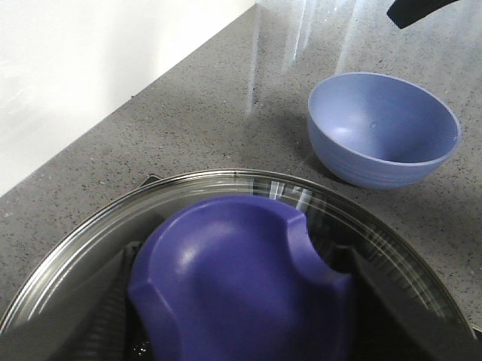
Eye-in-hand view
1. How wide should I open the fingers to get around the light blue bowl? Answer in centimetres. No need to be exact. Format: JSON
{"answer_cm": 15}
